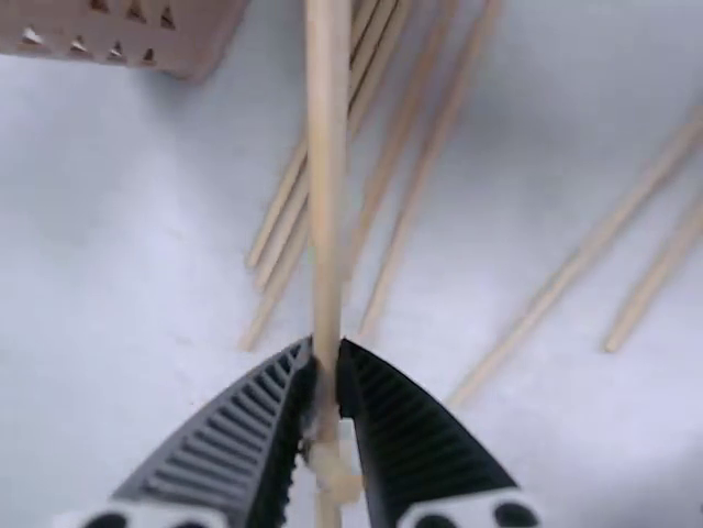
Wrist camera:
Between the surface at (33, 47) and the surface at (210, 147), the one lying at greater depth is the surface at (210, 147).
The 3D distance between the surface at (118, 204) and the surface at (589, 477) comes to 0.254 metres.
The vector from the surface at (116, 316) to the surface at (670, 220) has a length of 0.267 metres.
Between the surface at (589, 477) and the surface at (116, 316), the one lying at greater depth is the surface at (116, 316).
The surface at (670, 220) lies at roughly 0.173 metres from the camera.
